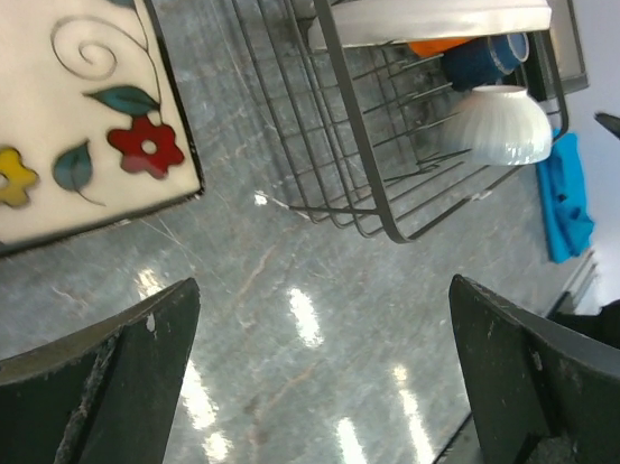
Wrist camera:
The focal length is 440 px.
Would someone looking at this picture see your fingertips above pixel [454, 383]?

yes

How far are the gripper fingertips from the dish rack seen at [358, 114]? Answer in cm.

14.3 cm

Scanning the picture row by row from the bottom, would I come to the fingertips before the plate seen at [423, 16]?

yes

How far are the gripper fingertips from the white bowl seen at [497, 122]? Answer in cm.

35.0 cm

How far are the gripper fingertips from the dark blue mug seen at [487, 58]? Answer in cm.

43.0 cm

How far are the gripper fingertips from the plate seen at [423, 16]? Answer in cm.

20.2 cm

